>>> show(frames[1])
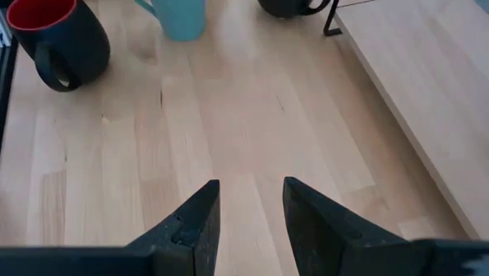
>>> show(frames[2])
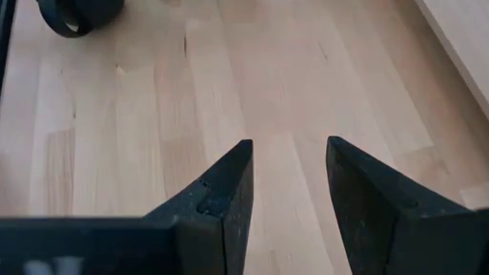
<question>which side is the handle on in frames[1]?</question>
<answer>Left</answer>
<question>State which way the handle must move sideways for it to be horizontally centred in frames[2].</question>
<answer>Right</answer>
